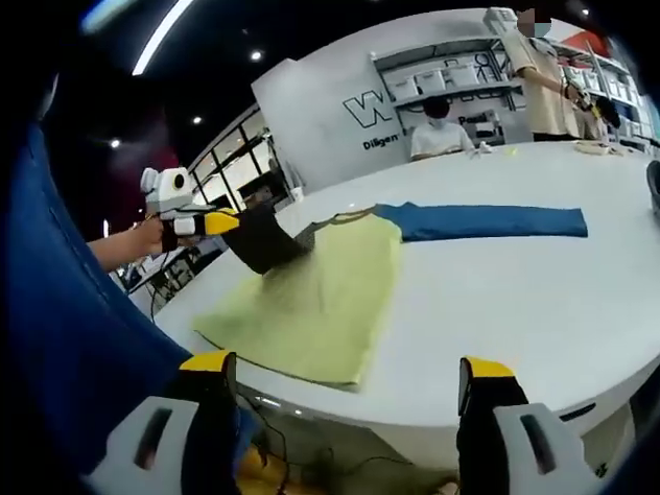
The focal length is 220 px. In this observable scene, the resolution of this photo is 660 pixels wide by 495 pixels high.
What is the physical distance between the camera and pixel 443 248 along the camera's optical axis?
27.5 centimetres

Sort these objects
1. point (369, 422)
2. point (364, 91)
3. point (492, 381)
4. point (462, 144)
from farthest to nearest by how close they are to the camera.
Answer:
1. point (364, 91)
2. point (462, 144)
3. point (369, 422)
4. point (492, 381)

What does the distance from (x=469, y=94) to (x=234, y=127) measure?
4.050 metres

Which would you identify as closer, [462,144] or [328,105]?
[462,144]

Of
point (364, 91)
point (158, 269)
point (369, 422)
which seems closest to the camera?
point (369, 422)

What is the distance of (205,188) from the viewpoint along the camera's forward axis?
15.233ft

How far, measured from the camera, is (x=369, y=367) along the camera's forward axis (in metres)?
0.165

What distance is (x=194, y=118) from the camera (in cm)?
280.1

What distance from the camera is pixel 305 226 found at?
68.8 centimetres

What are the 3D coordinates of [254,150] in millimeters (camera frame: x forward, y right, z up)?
(3802, -1480, 1876)

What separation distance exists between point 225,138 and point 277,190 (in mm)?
2279

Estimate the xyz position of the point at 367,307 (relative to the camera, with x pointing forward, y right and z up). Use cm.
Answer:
(23.7, 4.1, -6.7)

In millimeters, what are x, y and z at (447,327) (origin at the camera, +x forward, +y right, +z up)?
(165, 103, -70)

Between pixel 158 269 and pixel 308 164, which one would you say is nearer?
pixel 158 269

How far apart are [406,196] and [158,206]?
55.8 cm

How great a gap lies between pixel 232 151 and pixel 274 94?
1.880m

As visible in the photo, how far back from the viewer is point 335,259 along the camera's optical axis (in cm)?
37.9

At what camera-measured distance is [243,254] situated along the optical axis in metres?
0.325

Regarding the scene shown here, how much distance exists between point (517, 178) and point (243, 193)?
4395mm

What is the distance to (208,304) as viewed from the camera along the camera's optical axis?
1.473ft

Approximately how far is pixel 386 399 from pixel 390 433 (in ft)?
0.095

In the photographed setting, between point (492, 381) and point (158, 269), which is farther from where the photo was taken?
point (158, 269)

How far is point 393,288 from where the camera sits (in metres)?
0.247
